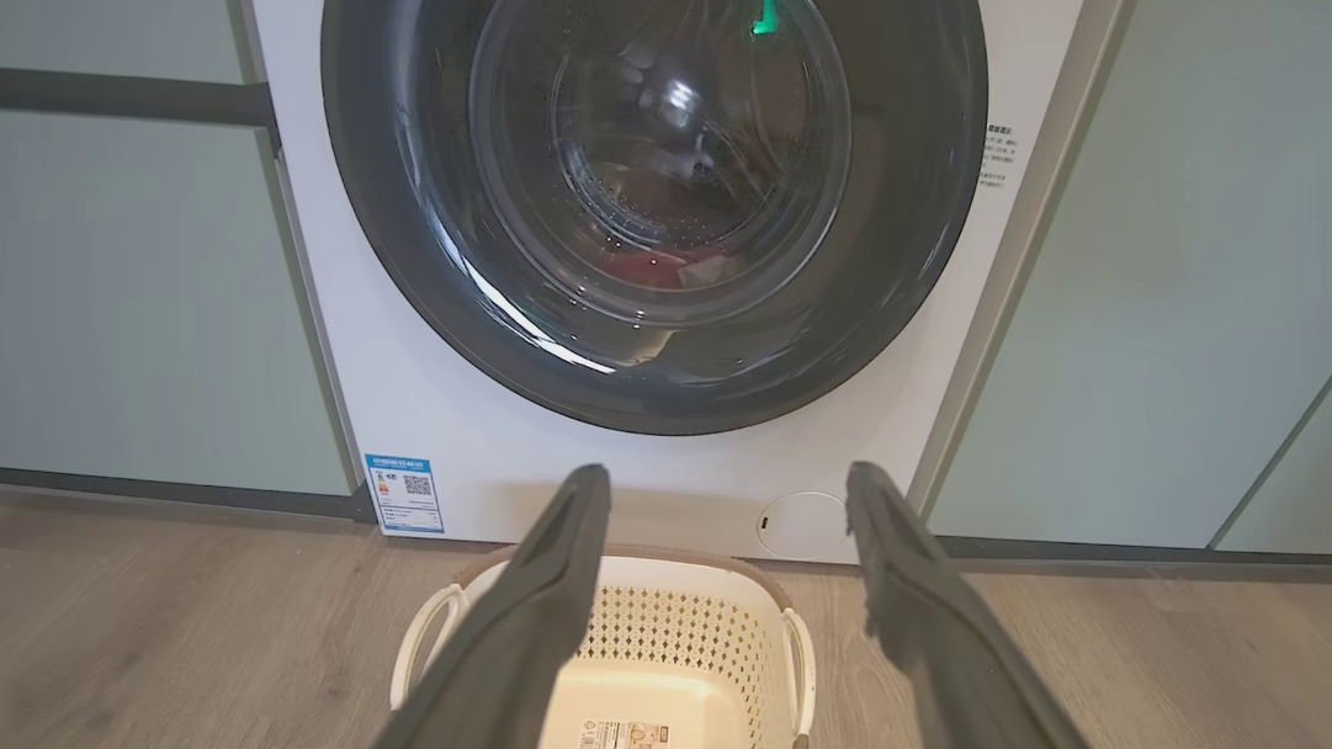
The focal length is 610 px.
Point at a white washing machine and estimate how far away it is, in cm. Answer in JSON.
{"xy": [653, 189], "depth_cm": 53.1}
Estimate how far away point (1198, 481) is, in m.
0.746
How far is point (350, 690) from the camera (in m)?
0.592
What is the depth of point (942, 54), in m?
0.439
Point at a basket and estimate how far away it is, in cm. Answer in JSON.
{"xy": [685, 681], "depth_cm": 63.0}
